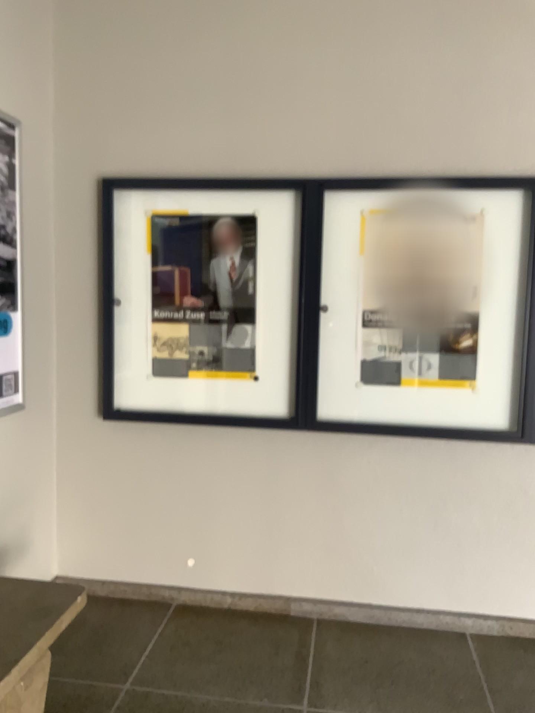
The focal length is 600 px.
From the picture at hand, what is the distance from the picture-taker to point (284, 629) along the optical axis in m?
2.66

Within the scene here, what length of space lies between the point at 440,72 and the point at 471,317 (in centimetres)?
105

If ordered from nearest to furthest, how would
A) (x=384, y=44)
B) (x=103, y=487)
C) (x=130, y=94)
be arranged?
(x=384, y=44)
(x=130, y=94)
(x=103, y=487)

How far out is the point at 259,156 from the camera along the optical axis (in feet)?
8.86

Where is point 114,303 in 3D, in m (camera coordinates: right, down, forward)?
(-0.72, -0.24, 2.81)

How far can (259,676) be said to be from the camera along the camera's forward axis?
236 centimetres

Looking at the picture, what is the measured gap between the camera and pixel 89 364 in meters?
2.90

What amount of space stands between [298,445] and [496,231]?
50.4 inches

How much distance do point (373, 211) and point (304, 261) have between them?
1.23 feet

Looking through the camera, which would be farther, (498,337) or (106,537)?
(106,537)

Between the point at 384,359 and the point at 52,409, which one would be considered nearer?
the point at 384,359

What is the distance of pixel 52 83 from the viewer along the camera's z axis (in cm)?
279

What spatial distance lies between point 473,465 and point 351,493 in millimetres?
561

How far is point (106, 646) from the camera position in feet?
8.20

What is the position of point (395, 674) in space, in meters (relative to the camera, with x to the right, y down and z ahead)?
(0.50, 1.26, 2.38)

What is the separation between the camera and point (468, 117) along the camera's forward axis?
8.39 ft

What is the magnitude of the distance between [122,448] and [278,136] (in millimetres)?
1622

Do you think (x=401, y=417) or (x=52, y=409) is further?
(x=52, y=409)

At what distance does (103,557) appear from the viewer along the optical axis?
117 inches

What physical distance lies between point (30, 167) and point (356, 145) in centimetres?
144

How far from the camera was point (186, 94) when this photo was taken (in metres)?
2.71

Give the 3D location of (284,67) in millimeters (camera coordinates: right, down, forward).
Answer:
(68, -1260, 2645)

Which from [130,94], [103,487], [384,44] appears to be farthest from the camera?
[103,487]
